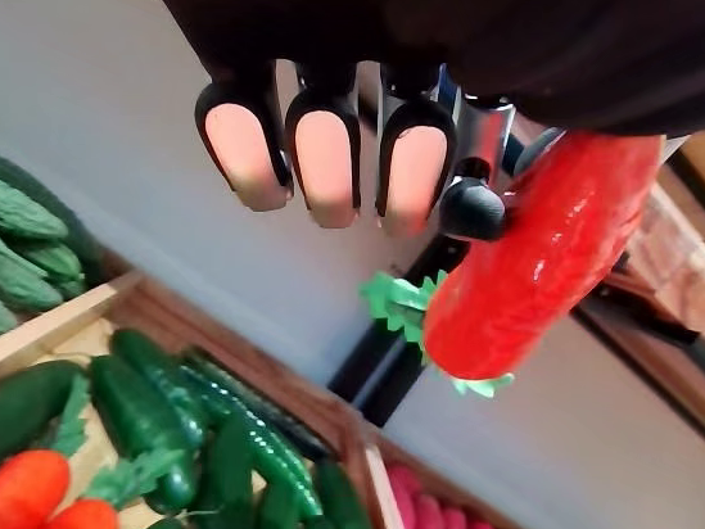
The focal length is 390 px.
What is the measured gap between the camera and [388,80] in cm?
8.6

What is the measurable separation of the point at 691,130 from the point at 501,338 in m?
0.068

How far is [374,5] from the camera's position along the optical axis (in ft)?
0.202

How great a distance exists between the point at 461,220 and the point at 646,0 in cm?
5.5

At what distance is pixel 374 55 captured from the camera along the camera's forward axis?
2.93 inches

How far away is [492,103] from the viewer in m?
0.091

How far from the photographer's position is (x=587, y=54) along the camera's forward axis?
0.054m

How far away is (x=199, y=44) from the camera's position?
7.4 centimetres

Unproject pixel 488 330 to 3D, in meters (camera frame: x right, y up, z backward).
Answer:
(0.041, -0.020, -0.113)

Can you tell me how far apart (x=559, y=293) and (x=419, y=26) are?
6.8cm

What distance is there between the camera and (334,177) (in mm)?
87

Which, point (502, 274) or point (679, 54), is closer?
point (679, 54)

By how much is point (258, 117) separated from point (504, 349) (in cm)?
9.2

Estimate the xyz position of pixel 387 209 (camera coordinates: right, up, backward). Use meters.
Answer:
(0.009, 0.015, -0.103)

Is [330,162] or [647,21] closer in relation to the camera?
[647,21]

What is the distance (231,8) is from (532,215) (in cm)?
7.0

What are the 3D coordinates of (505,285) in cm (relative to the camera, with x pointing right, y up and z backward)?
(4.1, -0.6, -10.1)

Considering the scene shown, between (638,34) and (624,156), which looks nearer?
(638,34)

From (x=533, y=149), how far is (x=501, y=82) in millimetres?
36

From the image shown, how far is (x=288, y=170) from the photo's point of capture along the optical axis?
0.093 metres

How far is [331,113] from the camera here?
0.077 metres
